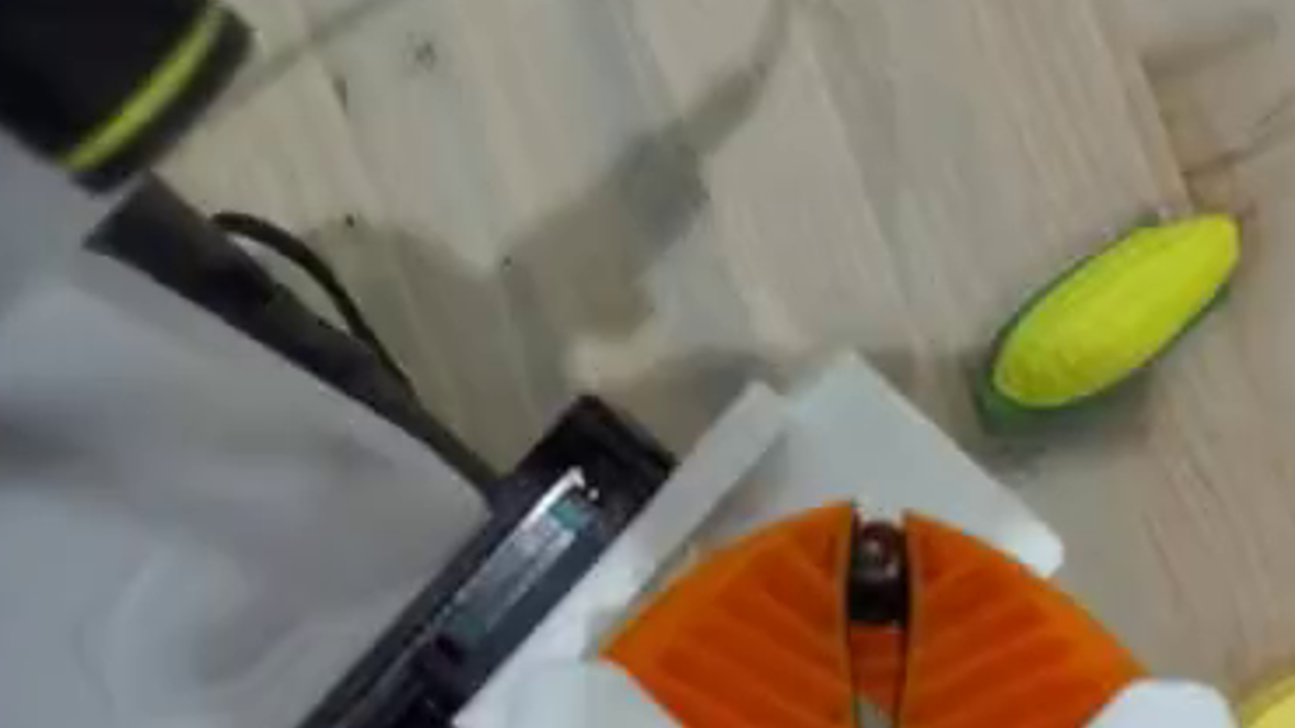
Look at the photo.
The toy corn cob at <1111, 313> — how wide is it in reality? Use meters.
Around 0.034 meters across.
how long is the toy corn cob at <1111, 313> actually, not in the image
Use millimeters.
I'd say 88 millimeters.
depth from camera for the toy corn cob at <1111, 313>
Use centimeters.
The depth is 35.5 centimeters.
